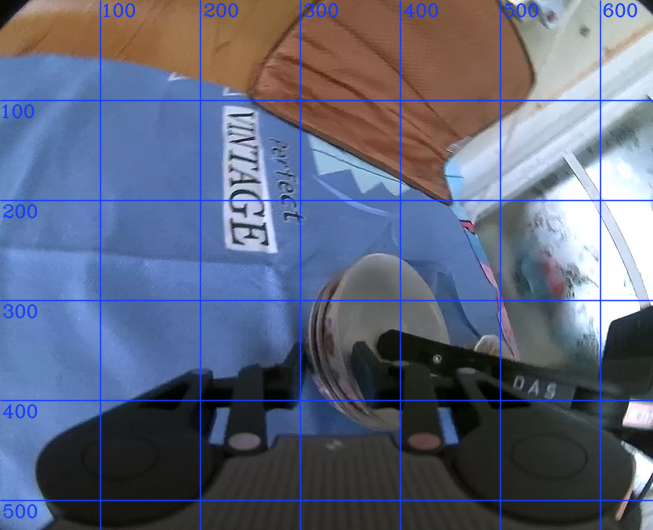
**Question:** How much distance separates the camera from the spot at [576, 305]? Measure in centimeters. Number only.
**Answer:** 41.9

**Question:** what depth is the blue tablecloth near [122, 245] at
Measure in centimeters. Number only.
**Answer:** 13.1

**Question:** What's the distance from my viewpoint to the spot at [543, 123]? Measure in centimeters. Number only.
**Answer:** 42.5

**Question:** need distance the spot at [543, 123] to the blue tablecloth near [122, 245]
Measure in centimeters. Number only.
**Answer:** 65.1

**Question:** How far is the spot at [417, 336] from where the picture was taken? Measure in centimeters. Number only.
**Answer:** 14.4

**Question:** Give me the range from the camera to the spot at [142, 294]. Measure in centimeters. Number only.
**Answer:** 12.8

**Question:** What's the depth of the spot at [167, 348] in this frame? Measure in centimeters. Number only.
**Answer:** 12.5

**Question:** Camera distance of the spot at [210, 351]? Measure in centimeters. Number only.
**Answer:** 13.7

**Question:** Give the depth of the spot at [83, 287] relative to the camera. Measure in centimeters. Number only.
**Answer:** 10.8

